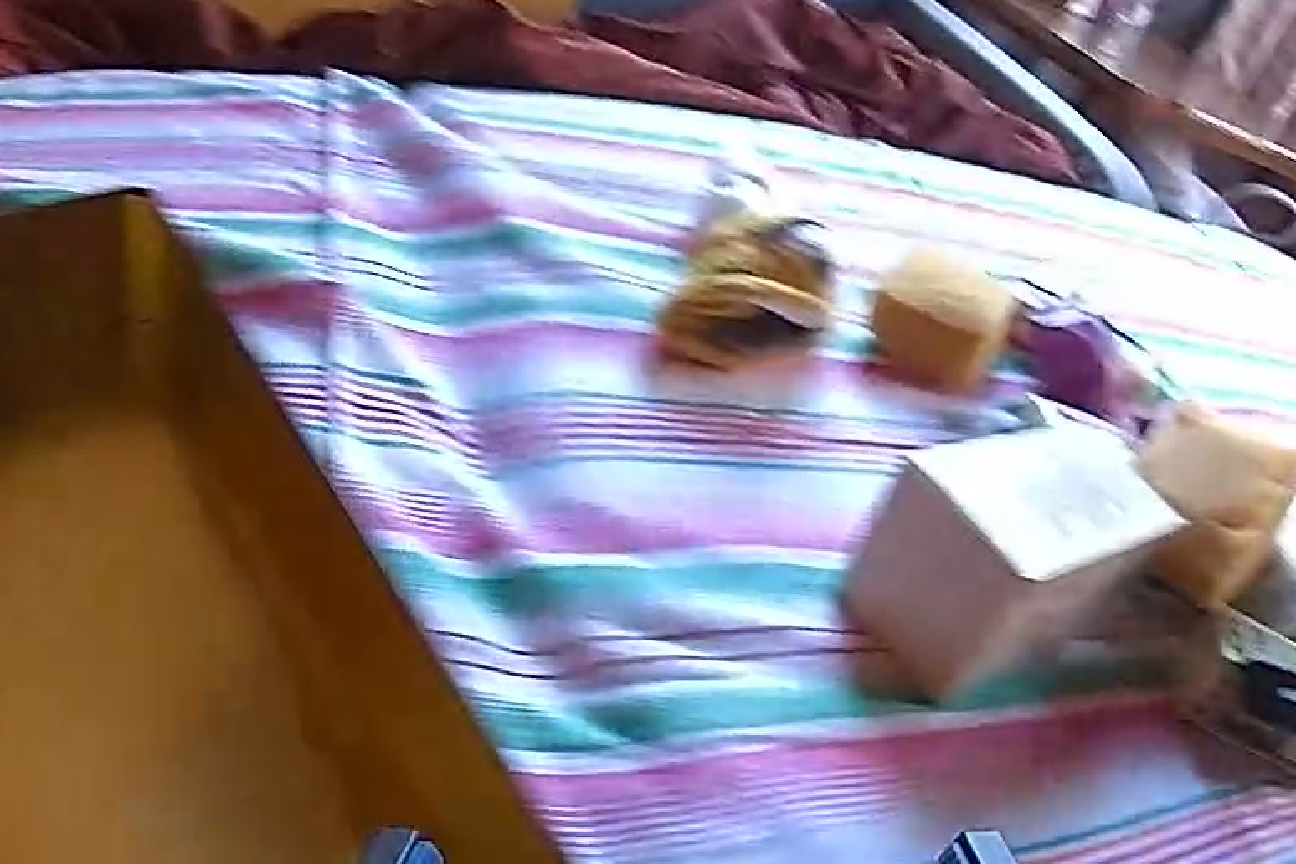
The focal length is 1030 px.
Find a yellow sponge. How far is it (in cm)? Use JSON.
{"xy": [938, 322], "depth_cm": 40.3}
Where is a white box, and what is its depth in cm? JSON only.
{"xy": [993, 548], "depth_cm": 25.6}
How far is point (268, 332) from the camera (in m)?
0.309
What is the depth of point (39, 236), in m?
0.254
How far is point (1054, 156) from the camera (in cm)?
81.3
